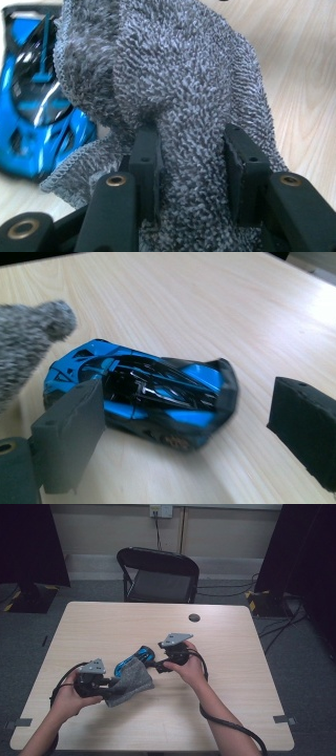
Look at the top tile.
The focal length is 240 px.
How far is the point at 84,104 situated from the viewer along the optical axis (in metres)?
0.089

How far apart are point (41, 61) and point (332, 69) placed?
32.6 centimetres

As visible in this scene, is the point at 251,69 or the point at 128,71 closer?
the point at 128,71

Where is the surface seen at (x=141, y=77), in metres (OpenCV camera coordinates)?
(-0.009, -0.016, 0.081)

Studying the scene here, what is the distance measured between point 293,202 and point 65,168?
0.248ft

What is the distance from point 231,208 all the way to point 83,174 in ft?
0.179

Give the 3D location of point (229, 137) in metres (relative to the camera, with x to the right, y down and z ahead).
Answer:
(0.021, 0.004, 0.083)

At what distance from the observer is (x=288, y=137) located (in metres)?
0.226

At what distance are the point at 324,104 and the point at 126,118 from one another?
0.259 metres

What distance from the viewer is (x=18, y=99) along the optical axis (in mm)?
157

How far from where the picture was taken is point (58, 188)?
0.293 feet

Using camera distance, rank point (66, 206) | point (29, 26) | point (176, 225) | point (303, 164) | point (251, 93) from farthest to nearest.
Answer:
1. point (303, 164)
2. point (29, 26)
3. point (66, 206)
4. point (251, 93)
5. point (176, 225)

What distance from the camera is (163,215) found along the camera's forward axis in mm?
76

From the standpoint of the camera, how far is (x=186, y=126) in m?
0.081

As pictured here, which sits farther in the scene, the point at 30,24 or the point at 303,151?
the point at 303,151

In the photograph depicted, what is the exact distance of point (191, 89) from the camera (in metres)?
0.085

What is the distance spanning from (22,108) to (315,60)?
329 millimetres

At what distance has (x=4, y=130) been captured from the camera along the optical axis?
0.149m

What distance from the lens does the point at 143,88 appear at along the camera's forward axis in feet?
0.265

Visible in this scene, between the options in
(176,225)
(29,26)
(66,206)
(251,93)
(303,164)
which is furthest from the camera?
(303,164)

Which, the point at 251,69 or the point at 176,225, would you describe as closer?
the point at 176,225

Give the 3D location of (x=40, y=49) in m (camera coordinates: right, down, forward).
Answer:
(-0.095, -0.057, 0.176)

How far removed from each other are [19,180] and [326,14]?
46.8 cm
